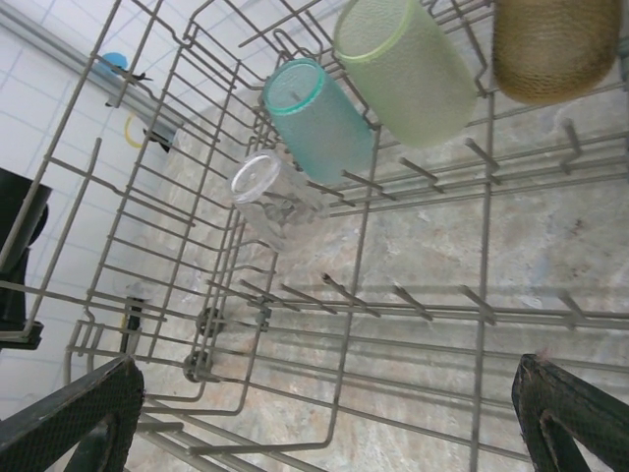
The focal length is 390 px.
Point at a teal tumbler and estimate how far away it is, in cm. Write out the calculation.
Position in the image: (328, 138)
Edges: (286, 144), (348, 99)
Size in the image = √((348 − 286)² + (144 − 99)²) = 77 px
Real size ≈ 6.5 cm
Distance = focal length × real size / size in the image = 390 × 6.5 / 77 = 32.9 cm
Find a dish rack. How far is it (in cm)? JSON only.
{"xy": [364, 349], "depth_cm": 34.1}
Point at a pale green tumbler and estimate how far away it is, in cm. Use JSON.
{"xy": [405, 68], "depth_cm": 25.5}
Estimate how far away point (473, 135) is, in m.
0.352
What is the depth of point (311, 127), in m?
0.315
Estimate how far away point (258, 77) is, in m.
0.693
